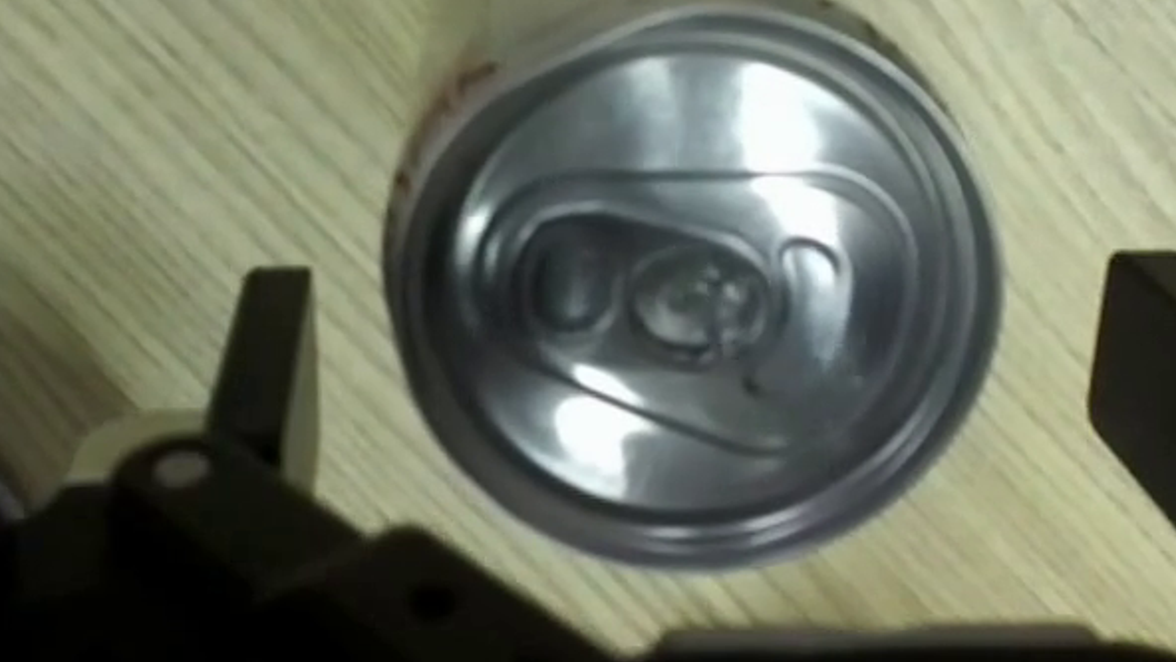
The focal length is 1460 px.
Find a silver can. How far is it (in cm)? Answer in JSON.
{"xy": [700, 271], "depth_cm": 13.0}
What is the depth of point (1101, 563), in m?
0.250
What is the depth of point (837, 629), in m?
0.256
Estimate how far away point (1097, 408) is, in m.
0.160
